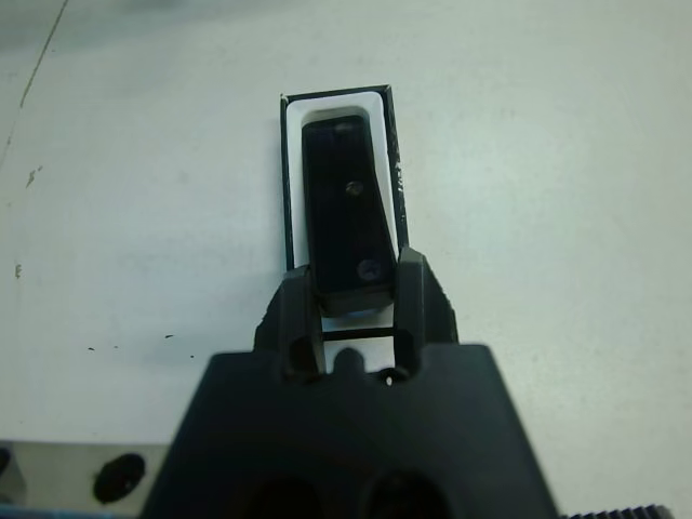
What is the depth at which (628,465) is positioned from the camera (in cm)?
13.1

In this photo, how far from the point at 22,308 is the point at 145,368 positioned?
0.235ft

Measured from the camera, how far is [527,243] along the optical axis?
149 millimetres

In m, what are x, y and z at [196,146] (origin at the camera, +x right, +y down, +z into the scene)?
(-0.082, -0.066, 0.162)

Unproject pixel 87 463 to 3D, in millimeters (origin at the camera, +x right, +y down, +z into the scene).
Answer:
(-119, 82, 138)

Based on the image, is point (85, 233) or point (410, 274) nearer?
point (410, 274)

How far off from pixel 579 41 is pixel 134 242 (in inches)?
9.84

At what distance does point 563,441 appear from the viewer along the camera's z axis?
0.134 metres

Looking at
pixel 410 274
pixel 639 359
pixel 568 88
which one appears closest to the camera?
pixel 410 274

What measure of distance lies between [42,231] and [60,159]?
0.039m

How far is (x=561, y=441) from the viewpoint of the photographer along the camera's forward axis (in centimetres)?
13.4

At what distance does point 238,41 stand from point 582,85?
182 mm

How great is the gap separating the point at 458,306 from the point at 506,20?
15.7 centimetres

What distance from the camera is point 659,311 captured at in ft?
0.464

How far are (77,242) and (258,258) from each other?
0.300 feet

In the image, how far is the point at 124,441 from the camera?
0.456 ft

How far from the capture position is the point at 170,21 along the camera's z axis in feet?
0.575

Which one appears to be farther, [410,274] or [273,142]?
[273,142]

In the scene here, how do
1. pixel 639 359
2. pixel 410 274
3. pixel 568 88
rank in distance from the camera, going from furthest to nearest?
pixel 568 88 → pixel 639 359 → pixel 410 274

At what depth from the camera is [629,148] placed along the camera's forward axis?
0.155 meters

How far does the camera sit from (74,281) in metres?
0.152

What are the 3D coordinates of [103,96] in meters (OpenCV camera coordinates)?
(-0.136, -0.097, 0.169)

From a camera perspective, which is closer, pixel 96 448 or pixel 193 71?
pixel 96 448
